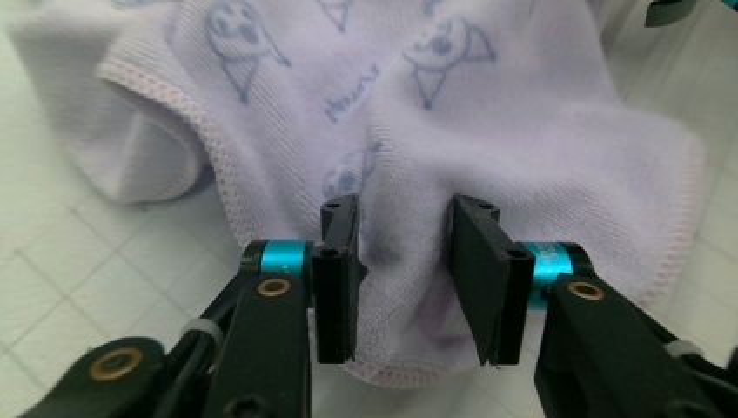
### How far is the towel at <418, 131> from me, looking through this camera? Use a full sentence.
The distance between the camera and the towel at <418, 131> comes out to 116mm.

### which one closer to camera, pixel <352, 272> or pixel <25, 319>? Use a full sentence.
Comparing pixel <352, 272> with pixel <25, 319>, the nearer to the camera is pixel <352, 272>.

### From this vantage point, how far off is pixel <439, 195>? Tell me briefly.
The camera sees pixel <439, 195> at a depth of 105mm.

### Could you figure out which of pixel <188, 74> and pixel <107, 134> is farther away? Use a full sentence.
From the camera's viewpoint, the farther of pixel <188, 74> and pixel <107, 134> is pixel <107, 134>.

